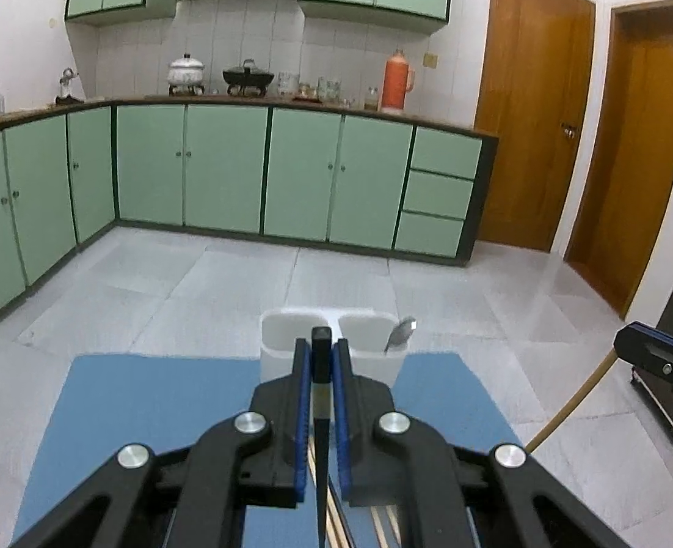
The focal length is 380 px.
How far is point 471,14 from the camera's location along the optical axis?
1.90 metres

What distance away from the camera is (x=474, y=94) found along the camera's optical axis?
2156 millimetres

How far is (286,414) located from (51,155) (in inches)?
72.16

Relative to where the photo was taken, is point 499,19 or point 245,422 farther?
point 499,19

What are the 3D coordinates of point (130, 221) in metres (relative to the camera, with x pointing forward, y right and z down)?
(2.034, -1.255, -0.312)

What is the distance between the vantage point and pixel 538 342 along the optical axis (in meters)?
1.52

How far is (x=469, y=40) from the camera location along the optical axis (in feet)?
6.51

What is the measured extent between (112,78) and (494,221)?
3002 mm

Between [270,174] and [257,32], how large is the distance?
3.369 ft

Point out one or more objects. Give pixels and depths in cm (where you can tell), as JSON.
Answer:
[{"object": "white two-compartment utensil holder", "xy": [284, 333], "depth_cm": 38.8}, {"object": "metal spoon", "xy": [400, 333], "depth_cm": 39.3}, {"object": "blue mat", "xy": [148, 440]}, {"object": "black chopstick", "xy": [321, 446]}]

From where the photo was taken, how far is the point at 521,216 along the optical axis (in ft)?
8.34

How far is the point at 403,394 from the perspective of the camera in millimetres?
479

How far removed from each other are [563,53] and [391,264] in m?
2.00

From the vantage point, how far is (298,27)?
198.4 cm

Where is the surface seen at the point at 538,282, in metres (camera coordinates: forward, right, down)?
(2.104, 1.262, 0.061)

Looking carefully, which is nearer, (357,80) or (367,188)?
(367,188)

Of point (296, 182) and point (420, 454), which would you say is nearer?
point (420, 454)

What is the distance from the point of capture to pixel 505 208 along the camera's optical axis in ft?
8.26
